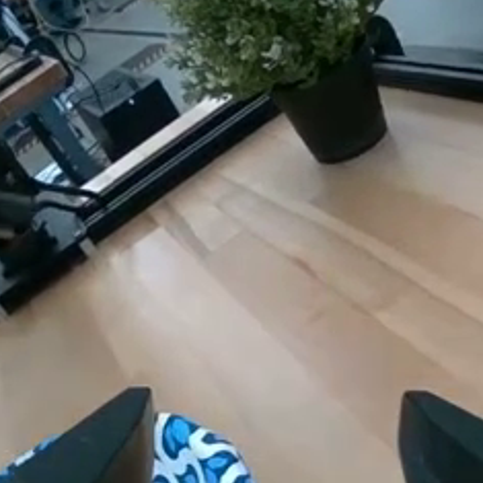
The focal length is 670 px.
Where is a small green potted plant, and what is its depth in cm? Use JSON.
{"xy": [272, 5], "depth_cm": 43.4}
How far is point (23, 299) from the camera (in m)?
0.670
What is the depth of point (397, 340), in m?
0.361
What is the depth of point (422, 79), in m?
0.563
